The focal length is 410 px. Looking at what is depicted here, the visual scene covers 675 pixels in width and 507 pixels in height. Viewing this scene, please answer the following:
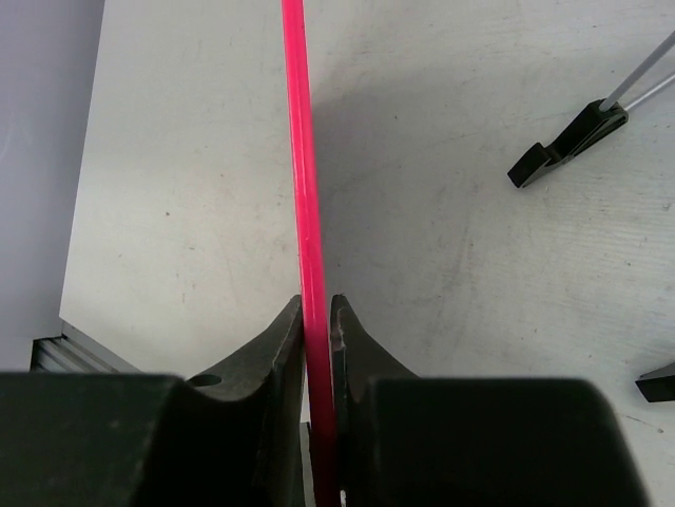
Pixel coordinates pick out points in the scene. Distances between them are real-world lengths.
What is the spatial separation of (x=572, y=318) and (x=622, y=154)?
10.8 centimetres

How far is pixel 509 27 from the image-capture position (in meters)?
0.297

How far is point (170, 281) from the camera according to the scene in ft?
1.670

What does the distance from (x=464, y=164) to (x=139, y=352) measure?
467mm

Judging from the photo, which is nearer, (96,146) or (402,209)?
(402,209)

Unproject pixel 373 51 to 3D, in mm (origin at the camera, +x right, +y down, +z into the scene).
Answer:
(32, -183, 360)

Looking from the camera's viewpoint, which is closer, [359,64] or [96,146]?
[359,64]

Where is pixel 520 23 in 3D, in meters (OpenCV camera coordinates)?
(0.131, -0.169, 0.293)

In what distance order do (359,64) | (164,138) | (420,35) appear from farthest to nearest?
(164,138) → (359,64) → (420,35)

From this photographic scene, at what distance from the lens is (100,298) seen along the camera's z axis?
60.5 cm

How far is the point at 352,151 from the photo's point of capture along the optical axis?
36.8 cm

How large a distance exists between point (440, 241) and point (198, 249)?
29.1 centimetres

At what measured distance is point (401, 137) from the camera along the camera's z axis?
34.2 centimetres

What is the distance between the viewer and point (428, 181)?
327 millimetres

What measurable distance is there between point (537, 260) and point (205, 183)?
0.364 metres

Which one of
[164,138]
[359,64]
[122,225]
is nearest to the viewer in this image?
[359,64]

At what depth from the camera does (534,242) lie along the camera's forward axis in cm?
28.3

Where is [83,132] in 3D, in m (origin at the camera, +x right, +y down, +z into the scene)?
(-0.427, -0.214, 0.687)

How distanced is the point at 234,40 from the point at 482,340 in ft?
1.350

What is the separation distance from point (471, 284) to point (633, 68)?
17.0 cm

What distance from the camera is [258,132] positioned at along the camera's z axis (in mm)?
434

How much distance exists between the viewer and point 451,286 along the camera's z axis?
31.3cm

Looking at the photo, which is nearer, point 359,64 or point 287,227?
point 359,64
